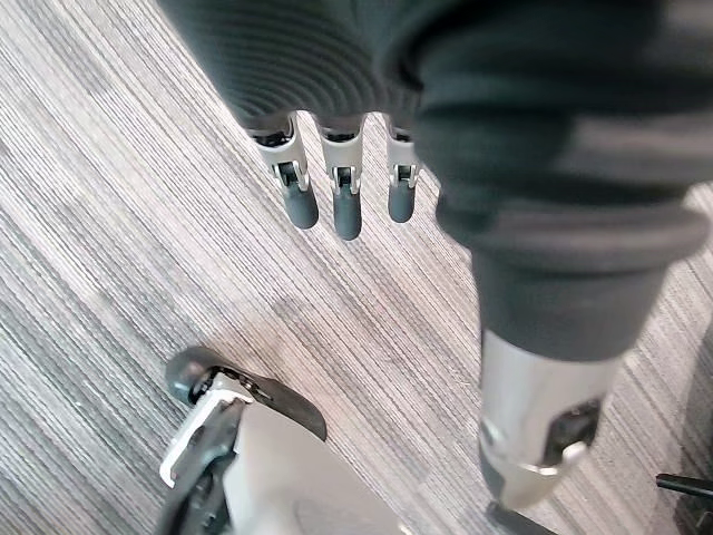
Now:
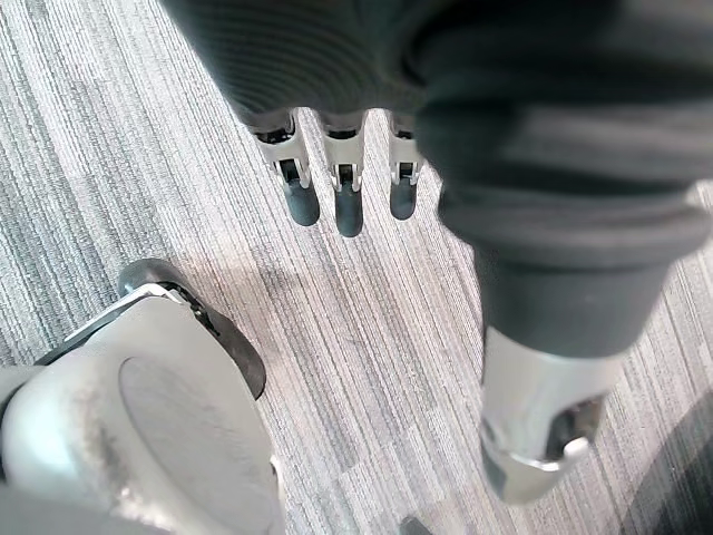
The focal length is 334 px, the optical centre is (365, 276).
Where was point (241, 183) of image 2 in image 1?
[243, 249]
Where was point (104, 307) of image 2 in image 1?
[159, 409]
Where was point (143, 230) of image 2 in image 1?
[169, 324]
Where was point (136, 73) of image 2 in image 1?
[111, 177]
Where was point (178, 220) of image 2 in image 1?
[198, 303]
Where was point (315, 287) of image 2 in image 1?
[342, 322]
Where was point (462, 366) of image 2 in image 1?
hidden
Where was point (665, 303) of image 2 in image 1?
hidden
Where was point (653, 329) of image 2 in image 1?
hidden
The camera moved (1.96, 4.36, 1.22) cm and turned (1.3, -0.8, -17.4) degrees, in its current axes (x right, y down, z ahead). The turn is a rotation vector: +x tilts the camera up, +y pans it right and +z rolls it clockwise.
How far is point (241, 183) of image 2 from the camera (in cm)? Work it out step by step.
Same point in image 1: (243, 249)
Lens distortion: small
Corrected for the turn = (243, 249) rotated by (-1.3, 0.8, 17.4) degrees = (261, 222)
Shift in y = 222 - 183 = 39 px
Pixels from centre = 222 - 276 = -54 px
Depth = (focal length * move down - pixels from centre * move ahead) / shift = (334 * 4.36 - (-54) * 1.22) / 39 = (1456.24 - (-65.88)) / 39 = 1522.12 / 39 = 39.0 cm
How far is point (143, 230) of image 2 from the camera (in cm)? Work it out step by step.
Same point in image 1: (169, 324)
Lens distortion: small
Corrected for the turn = (169, 324) rotated by (-1.3, 0.8, 17.4) degrees = (168, 271)
Shift in y = 271 - 230 = 41 px
Pixels from centre = 271 - 276 = -5 px
Depth = (focal length * move down - pixels from centre * move ahead) / shift = (334 * 4.36 - (-5) * 1.22) / 41 = (1456.24 - (-6.1)) / 41 = 1462.34 / 41 = 35.7 cm
